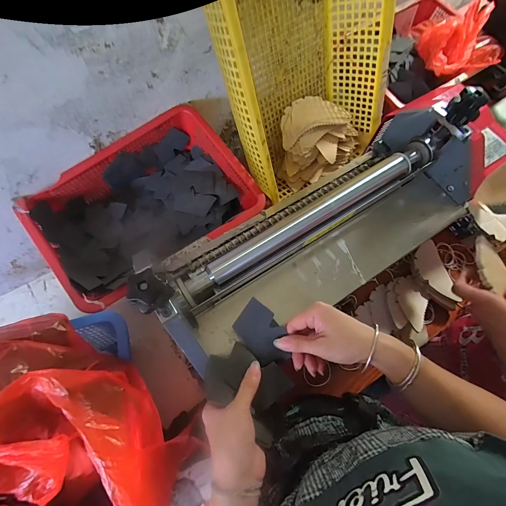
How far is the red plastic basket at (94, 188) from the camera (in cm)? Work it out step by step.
Edge pixels: (46, 263), (229, 149)
Actual span: about 44.0 cm
Apparent span = sqrt((229 - 46)^2 + (263 - 149)^2) = 216 px
Focal length: about 280 px
Depth = focal length * actual span / apparent span = 280 * 44.0 / 216 = 57.0 cm
